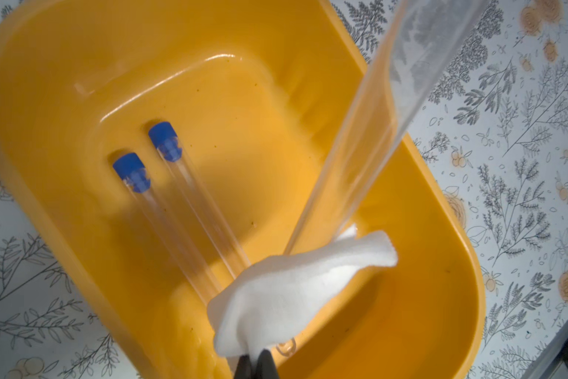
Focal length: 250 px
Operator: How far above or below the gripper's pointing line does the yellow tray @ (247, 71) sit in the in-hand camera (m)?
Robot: 0.096 metres up.
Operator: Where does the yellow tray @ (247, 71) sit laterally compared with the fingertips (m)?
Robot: 0.003 metres left.
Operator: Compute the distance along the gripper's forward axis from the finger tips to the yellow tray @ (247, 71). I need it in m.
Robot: About 0.142 metres.
